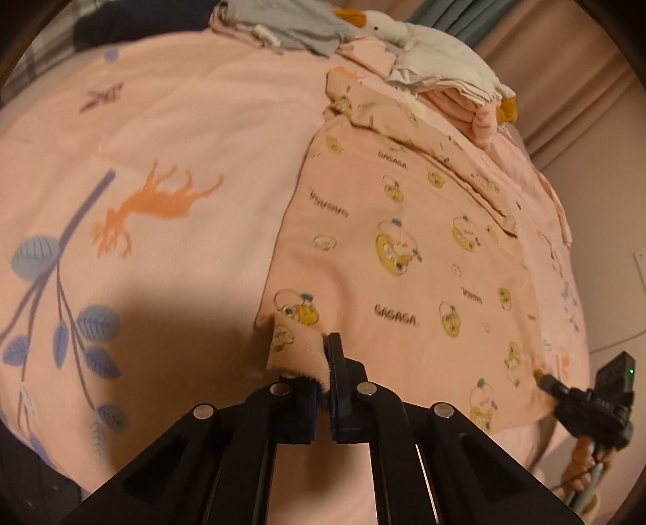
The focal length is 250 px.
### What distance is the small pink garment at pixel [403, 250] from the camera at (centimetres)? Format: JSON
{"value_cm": 18.4}

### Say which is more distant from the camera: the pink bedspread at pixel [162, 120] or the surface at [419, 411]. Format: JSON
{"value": "pink bedspread at pixel [162, 120]"}

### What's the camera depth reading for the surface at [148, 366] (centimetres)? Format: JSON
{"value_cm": 9.2}

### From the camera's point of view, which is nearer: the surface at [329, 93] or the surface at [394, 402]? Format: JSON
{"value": "surface at [394, 402]"}

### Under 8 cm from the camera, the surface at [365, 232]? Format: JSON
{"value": false}

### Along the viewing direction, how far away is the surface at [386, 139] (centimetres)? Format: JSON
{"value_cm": 26.9}

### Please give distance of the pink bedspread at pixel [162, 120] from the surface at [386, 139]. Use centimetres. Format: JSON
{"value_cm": 25.1}

